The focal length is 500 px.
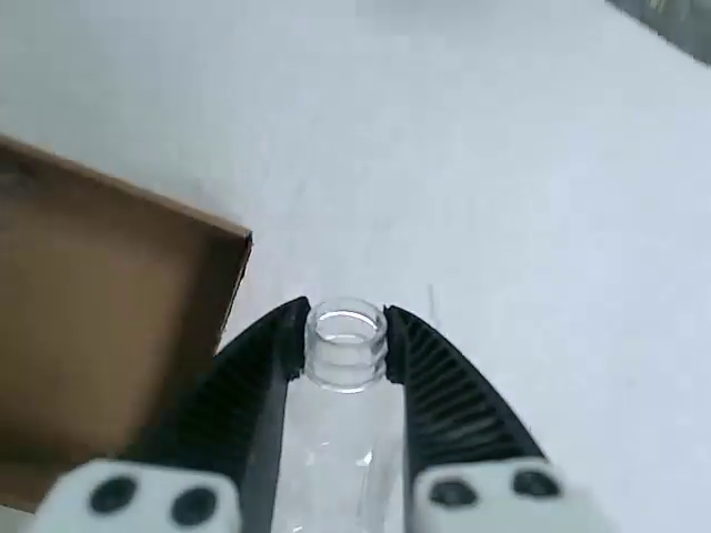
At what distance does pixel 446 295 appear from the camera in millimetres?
321

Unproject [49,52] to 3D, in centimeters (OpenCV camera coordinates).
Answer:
(-16.8, -11.6, 28.4)

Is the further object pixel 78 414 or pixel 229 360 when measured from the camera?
pixel 78 414

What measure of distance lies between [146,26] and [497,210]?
0.24m

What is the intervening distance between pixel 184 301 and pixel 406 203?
146 millimetres

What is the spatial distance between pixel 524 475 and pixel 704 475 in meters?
0.37

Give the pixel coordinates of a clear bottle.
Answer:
[338, 455]

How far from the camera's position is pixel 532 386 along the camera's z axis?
12.95 inches

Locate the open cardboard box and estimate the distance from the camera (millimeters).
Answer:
(101, 334), 279 millimeters

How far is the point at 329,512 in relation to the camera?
299 millimetres

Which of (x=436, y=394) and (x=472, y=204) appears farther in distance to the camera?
(x=472, y=204)

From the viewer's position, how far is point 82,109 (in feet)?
0.94

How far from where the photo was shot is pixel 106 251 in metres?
0.28

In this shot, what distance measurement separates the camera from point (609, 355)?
34.2 centimetres

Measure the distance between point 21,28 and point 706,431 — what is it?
506 mm

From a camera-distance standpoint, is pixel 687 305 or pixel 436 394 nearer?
pixel 436 394

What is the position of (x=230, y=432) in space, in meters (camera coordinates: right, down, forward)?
(-0.021, 0.031, 0.091)

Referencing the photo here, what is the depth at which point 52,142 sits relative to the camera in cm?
28.1

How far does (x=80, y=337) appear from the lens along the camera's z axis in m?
0.28
